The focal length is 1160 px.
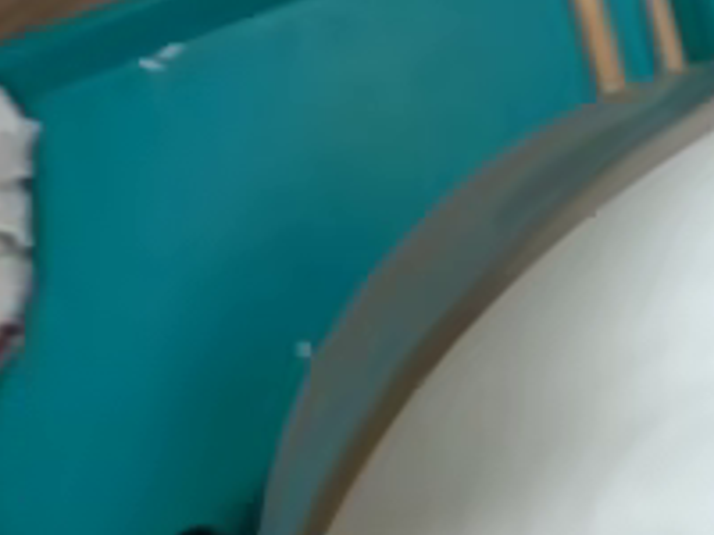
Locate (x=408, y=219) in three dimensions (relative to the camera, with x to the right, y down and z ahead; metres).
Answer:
(0.014, -0.014, 0.338)

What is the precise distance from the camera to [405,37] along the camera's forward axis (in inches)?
13.21

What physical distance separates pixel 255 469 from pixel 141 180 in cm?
9.0

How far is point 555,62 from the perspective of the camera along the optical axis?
337 millimetres

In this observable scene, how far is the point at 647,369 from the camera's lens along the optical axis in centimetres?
12.1

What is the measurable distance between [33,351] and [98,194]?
0.050 metres

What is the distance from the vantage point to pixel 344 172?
337mm

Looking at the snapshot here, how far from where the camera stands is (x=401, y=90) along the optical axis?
33.6cm

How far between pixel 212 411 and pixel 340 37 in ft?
0.377

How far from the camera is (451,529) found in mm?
119

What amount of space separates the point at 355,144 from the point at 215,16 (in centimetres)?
5.5

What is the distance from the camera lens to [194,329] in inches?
13.26

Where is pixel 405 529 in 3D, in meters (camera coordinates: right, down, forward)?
(0.004, 0.025, 0.117)

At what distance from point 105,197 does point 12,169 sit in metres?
0.035

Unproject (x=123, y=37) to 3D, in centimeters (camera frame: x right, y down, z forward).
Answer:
(-6.8, -6.7, 32.7)

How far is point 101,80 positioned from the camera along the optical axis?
0.333 metres

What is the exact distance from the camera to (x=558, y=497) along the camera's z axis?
0.402ft
